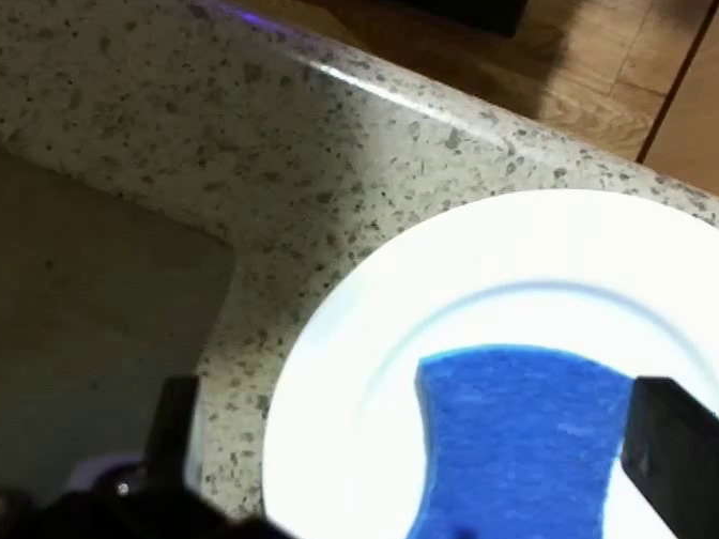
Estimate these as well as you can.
Question: Which one is closer up, the surface at (372, 40) or the cloth at (520, 455)?
Answer: Pretty sure it's the cloth at (520, 455).

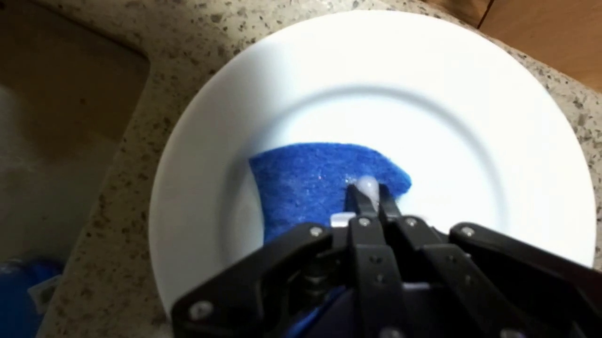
Question: Which one is closer up, the surface at (323, 319) or the white plate at (376, 52)?
Answer: Pretty sure it's the surface at (323, 319).

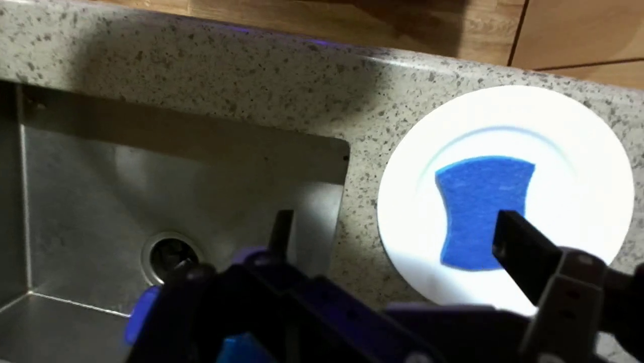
Question: Which one is closer up, the blue sponge at (478, 212) or the sink at (216, 166)?
Answer: Pretty sure it's the blue sponge.

